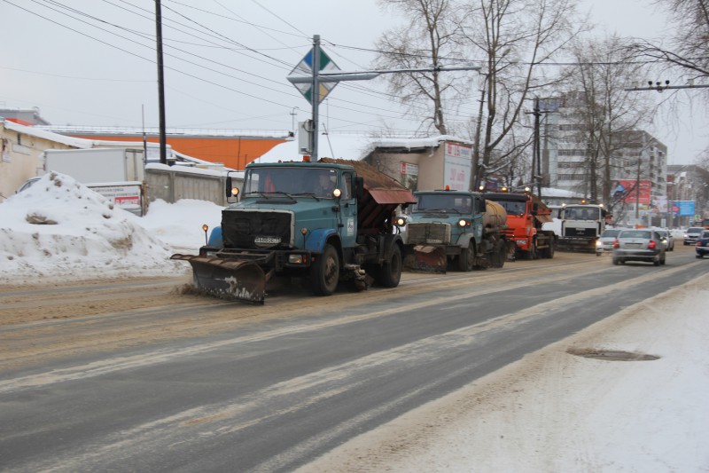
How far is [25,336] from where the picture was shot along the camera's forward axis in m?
8.19

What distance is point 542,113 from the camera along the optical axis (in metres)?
48.9

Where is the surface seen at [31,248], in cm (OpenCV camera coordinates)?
(-764, 27, 1602)

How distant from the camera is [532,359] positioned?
781 cm

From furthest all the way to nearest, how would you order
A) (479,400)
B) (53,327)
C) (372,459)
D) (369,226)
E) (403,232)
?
(403,232), (369,226), (53,327), (479,400), (372,459)

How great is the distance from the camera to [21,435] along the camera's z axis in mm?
4680

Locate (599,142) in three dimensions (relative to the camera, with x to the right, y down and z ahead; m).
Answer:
(21.28, -8.16, 58.78)

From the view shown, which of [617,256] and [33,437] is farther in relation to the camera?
[617,256]

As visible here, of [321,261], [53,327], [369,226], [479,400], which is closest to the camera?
[479,400]

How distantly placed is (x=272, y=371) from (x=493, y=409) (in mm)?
2281

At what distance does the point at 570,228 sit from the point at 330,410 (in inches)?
1425

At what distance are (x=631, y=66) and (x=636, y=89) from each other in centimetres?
111

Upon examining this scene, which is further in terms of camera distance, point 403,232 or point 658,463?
point 403,232

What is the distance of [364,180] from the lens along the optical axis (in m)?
15.1

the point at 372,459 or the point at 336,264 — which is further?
the point at 336,264

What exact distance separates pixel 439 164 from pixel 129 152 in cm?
2312

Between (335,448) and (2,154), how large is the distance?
3472cm

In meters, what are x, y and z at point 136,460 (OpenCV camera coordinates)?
(-1.39, 1.43, 4.32)

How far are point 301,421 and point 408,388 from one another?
1.46 metres

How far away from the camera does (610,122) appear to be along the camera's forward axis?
56.9 metres

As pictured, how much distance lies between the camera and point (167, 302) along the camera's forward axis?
11.5 metres

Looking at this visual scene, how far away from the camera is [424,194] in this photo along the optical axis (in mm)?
22312

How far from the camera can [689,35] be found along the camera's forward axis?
63.9 feet
